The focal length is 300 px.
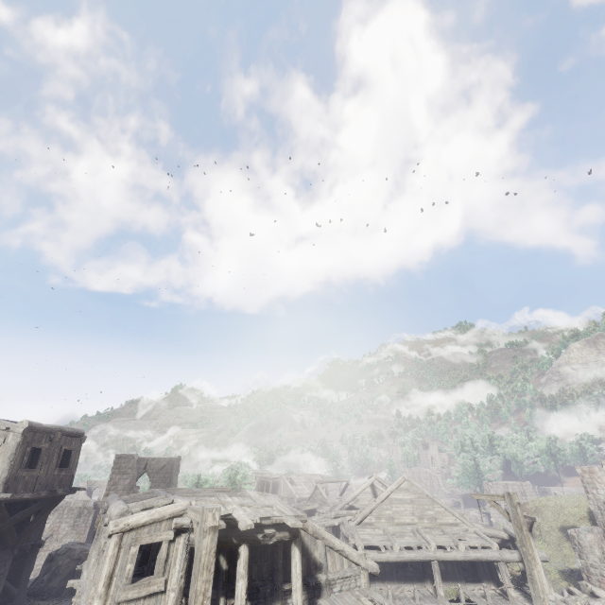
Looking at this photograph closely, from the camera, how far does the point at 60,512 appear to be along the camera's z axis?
37969 mm

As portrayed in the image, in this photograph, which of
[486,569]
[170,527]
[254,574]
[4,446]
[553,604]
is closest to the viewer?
[170,527]

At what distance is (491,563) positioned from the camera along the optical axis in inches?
785

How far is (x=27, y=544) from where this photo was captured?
1689 cm

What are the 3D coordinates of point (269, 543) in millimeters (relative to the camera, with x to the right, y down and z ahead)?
(-1260, 9295, 11688)

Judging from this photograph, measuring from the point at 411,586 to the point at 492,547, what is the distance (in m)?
5.60

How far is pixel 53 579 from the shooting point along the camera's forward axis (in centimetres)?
1917

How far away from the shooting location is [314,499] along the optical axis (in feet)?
139

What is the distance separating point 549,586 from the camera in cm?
1783

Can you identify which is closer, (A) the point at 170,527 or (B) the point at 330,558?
(A) the point at 170,527

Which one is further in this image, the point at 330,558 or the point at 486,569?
the point at 486,569

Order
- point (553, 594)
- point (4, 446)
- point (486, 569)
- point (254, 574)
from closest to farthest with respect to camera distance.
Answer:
point (254, 574)
point (4, 446)
point (553, 594)
point (486, 569)

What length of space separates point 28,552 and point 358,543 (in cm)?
1927

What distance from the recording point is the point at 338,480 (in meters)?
43.0

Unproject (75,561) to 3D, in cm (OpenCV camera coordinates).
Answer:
(-1525, 1741, 2030)

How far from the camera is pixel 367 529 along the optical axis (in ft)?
67.8

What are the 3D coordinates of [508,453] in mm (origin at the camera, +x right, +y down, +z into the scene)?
(44902, 32928, 66062)

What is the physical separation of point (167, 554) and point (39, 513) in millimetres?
11915

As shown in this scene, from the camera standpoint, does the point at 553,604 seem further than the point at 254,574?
Yes

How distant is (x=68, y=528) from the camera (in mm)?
37719

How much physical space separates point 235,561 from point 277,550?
190cm

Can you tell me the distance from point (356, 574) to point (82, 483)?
88138 mm

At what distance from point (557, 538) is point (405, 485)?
16.7 m
